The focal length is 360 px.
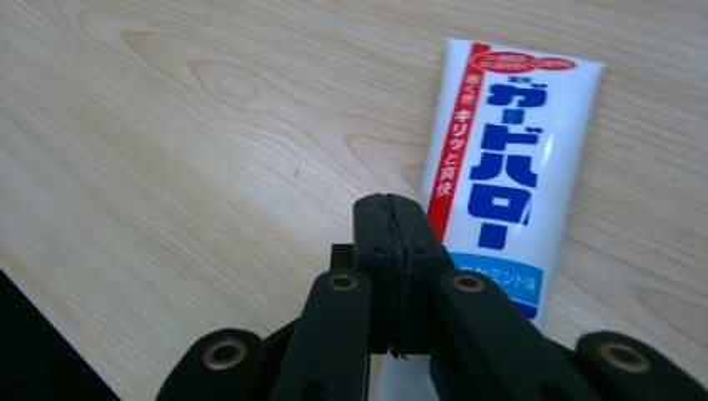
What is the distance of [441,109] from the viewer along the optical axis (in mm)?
142

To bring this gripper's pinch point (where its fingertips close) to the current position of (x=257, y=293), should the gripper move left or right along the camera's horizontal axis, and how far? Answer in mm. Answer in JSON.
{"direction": "left", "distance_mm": 46}

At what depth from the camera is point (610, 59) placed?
14.7cm

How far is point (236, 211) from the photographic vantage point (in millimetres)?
155

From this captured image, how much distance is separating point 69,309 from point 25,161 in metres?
0.09

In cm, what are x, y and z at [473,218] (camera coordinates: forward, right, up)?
(12.4, 4.1, -0.6)

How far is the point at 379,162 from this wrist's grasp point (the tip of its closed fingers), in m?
0.04

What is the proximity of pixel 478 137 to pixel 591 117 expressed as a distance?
0.161ft

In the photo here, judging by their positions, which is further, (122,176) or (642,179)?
(122,176)

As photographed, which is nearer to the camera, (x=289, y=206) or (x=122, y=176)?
(x=289, y=206)

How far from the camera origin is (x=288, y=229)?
14.7 centimetres

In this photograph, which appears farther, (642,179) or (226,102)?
(226,102)

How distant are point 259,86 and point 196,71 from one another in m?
0.04

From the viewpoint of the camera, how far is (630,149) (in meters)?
0.13

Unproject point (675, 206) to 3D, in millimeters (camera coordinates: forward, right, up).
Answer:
(124, 111, -2)

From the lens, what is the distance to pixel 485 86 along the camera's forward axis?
0.14 m

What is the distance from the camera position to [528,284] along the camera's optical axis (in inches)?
4.58

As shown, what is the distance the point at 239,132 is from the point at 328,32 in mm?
67

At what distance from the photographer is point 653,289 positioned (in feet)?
0.38

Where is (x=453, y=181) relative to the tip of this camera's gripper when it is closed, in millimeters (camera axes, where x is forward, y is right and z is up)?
(17, 27, 13)

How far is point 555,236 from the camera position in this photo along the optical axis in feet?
0.40

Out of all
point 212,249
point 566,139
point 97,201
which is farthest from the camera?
point 97,201

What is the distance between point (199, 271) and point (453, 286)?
4.52 inches

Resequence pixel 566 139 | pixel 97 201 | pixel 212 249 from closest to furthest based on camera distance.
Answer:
pixel 566 139, pixel 212 249, pixel 97 201

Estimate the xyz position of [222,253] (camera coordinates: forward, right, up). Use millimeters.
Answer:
(149, -54, -22)

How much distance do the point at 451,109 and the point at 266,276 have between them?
0.10 meters

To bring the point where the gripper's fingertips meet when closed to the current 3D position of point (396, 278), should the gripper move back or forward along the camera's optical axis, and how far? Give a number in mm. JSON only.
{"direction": "back", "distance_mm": 34}
